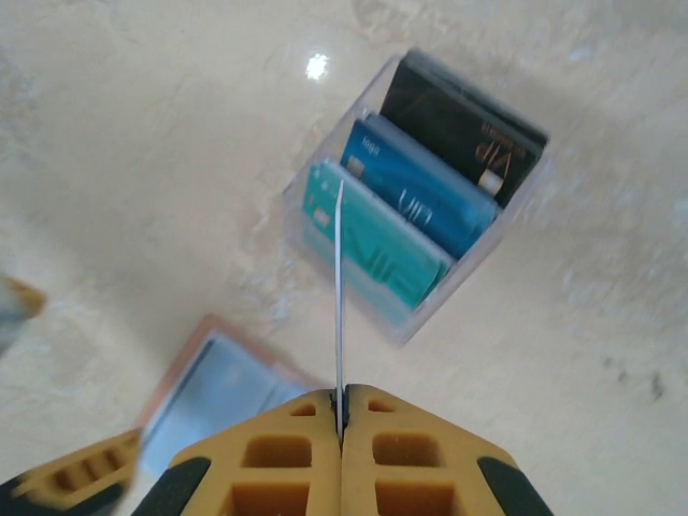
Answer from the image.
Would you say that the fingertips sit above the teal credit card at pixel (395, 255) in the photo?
no

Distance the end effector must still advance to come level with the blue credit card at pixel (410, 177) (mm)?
about 147 millimetres

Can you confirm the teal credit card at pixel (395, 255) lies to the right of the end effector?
yes

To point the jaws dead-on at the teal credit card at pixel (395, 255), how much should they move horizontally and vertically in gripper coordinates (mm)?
right: 26 millimetres / down: 27 millimetres

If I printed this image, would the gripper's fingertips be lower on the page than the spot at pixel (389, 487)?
no

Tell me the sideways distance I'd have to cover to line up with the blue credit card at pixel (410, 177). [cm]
right: 3.3 centimetres

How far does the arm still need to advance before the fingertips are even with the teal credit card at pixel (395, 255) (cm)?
about 12.9 centimetres

